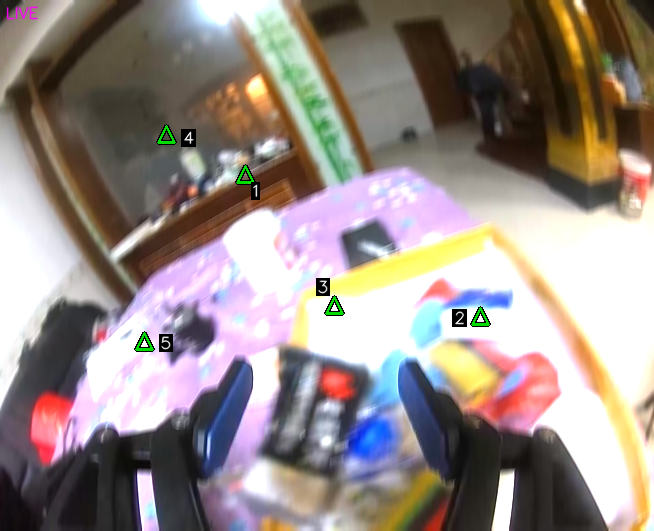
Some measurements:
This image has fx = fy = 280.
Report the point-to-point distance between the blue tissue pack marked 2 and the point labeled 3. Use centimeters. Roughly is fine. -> 17
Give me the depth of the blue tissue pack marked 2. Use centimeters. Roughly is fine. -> 18
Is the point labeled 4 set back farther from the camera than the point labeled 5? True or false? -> true
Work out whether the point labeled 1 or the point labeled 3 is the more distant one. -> point labeled 1
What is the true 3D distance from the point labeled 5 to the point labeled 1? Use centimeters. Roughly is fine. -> 93
